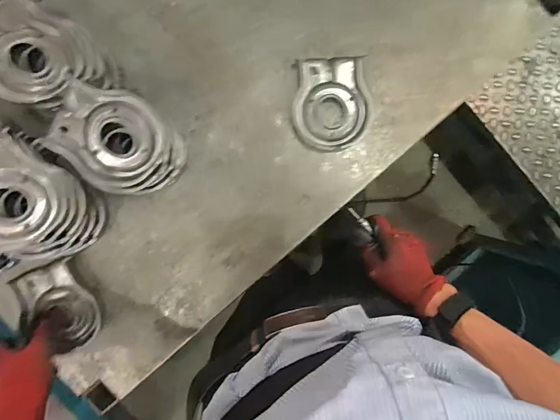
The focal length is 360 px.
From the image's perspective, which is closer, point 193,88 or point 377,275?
point 377,275

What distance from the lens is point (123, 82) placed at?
48.6 centimetres

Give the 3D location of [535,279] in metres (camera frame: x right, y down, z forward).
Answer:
(0.613, 0.167, 0.823)

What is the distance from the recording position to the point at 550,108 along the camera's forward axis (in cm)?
90.1

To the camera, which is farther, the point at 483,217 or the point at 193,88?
the point at 483,217

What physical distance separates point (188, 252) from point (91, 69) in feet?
0.854

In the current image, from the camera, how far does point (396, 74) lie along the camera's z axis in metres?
0.490

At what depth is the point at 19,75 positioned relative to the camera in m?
0.434

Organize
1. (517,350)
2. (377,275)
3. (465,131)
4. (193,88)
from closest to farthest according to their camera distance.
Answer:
(517,350), (377,275), (193,88), (465,131)

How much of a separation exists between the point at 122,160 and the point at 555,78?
1.068 metres

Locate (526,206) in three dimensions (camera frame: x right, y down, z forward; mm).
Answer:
(834, -12, 1162)

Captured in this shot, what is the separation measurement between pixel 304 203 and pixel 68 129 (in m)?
0.298

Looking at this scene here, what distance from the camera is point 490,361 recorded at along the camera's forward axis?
36.3 cm

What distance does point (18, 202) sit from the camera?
445 millimetres

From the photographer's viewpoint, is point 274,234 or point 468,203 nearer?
point 274,234

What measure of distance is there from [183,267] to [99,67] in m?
0.279

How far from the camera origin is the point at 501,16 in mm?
479

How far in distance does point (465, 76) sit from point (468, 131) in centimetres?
79.5

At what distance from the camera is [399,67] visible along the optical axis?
1.608 feet

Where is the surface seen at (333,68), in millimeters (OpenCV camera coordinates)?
(73, -193, 483)

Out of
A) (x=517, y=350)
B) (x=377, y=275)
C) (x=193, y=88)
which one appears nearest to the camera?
(x=517, y=350)

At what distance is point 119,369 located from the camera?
52.9cm

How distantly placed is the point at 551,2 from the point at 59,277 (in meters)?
0.798
